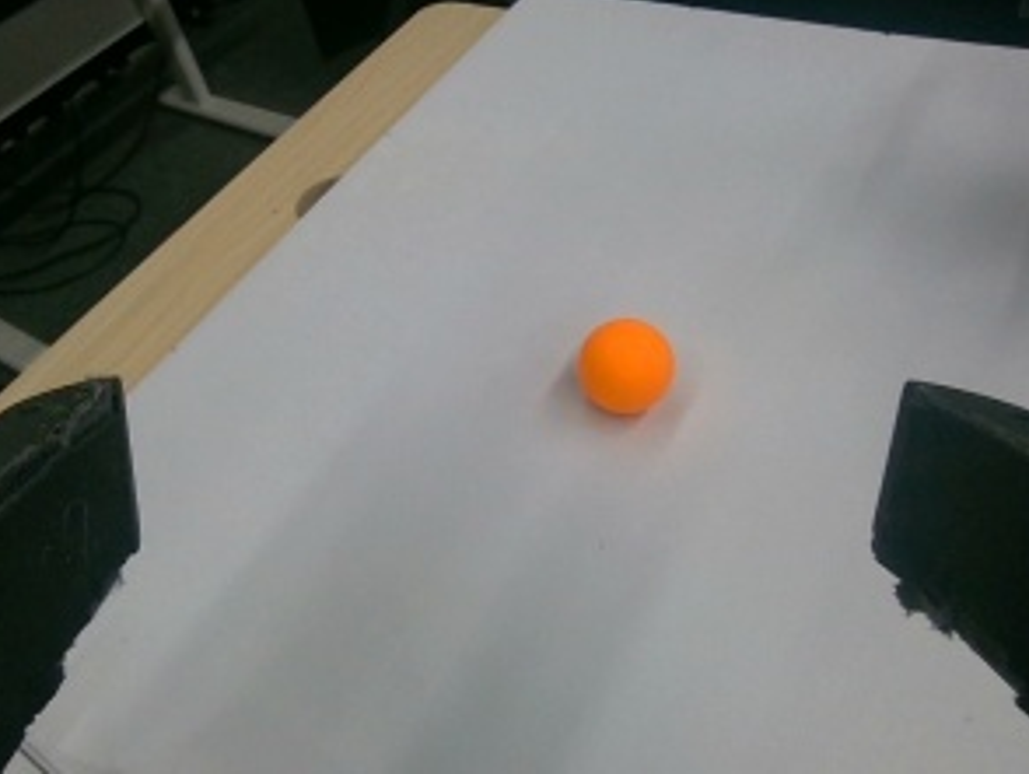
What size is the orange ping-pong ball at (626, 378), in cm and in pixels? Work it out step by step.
Real size: about 4.0 cm
Edge pixels: (626, 320), (626, 415)
Size in pixels = 415 - 320 = 95 px
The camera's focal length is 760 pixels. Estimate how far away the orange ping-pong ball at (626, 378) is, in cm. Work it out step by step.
Distance from the camera = focal length * real size / size in pixels = 760 * 4.0 / 95 = 32.0 cm
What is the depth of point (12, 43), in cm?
158.6
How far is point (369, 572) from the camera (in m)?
0.316
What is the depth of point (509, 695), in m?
0.276
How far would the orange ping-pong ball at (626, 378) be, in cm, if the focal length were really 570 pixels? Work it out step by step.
Distance from the camera = focal length * real size / size in pixels = 570 * 4.0 / 95 = 24.0 cm
